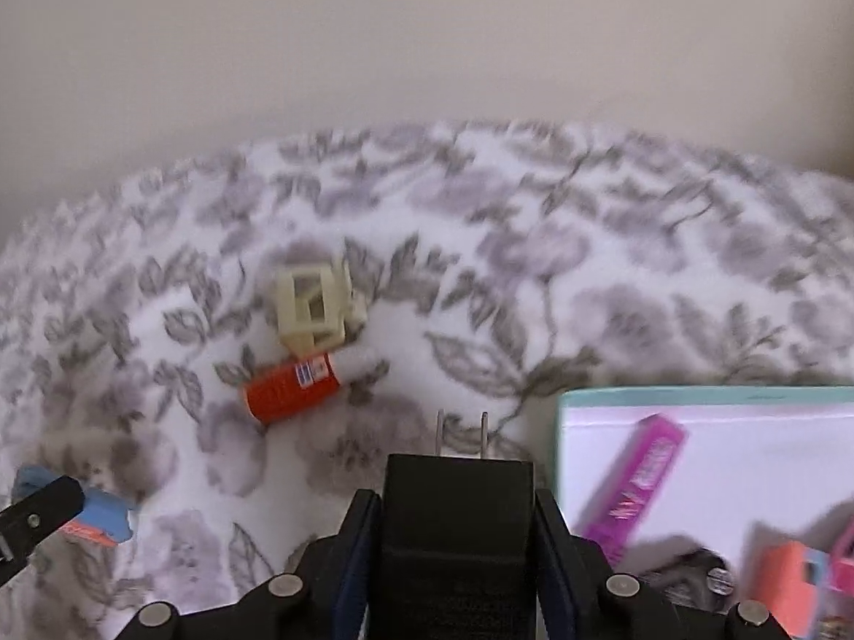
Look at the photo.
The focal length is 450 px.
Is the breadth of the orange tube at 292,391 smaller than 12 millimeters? No.
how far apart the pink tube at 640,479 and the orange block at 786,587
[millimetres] 92 millimeters.
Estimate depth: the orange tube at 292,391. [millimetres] 226 millimeters.
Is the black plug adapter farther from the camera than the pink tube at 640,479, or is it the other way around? The pink tube.
